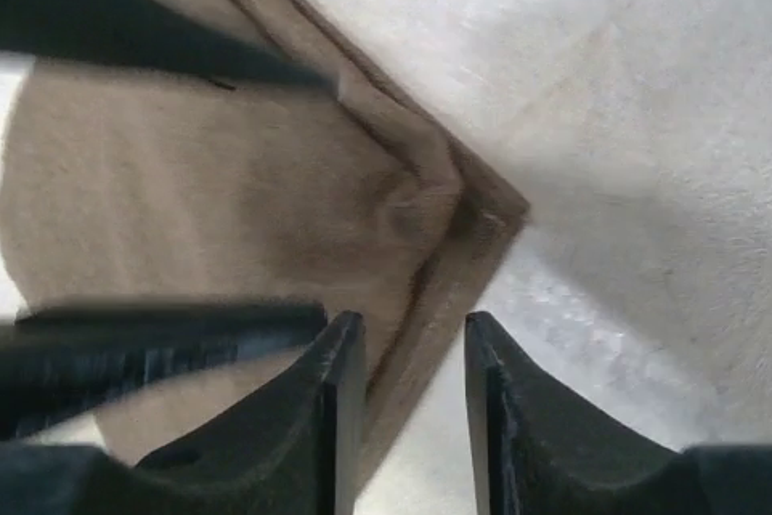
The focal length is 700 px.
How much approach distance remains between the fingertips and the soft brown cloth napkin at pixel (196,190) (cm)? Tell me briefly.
Still 9.4 cm.
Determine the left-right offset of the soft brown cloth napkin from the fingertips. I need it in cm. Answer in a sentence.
It comes to 8.0 cm left.
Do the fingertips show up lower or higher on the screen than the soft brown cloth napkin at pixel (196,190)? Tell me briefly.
In the photo, the fingertips appear lower than the soft brown cloth napkin at pixel (196,190).
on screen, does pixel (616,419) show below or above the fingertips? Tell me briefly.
In the picture, pixel (616,419) is below the fingertips.
